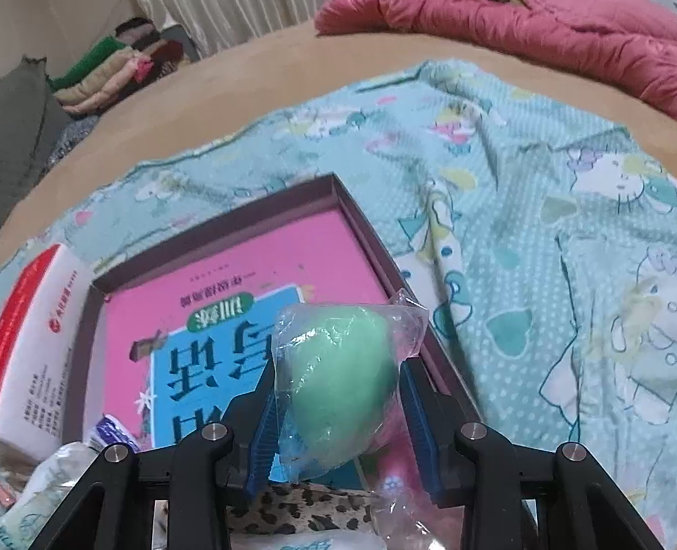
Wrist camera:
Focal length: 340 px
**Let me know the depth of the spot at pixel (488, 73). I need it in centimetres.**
Around 40.6 cm.

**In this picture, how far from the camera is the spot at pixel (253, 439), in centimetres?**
Approximately 7.6 cm.

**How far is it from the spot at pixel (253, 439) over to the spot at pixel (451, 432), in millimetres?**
I get 50 mm.

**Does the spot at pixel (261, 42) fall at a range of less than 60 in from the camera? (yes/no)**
yes

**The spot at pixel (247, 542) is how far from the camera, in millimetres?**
Approximately 77 mm.

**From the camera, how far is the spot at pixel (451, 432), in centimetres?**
About 7.7 cm.

